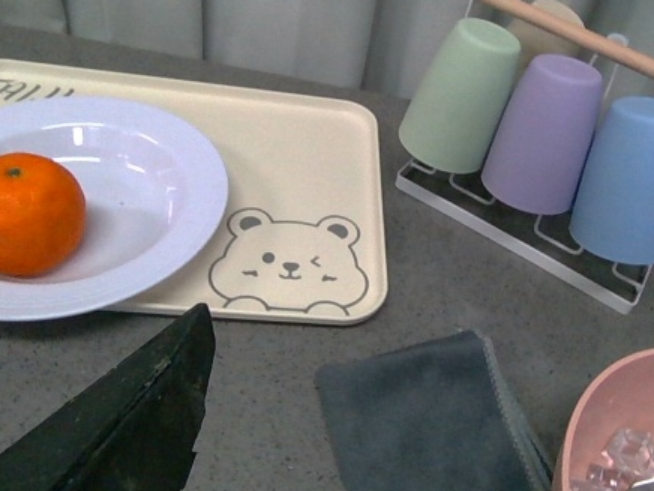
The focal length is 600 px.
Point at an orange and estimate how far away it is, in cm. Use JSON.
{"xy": [17, 210], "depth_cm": 35.5}
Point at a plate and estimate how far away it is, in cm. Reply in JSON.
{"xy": [150, 173], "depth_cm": 47.8}
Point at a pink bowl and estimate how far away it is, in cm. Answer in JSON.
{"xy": [644, 379], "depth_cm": 33.6}
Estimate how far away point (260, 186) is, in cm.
50.7
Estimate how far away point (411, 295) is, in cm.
45.0
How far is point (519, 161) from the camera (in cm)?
44.6
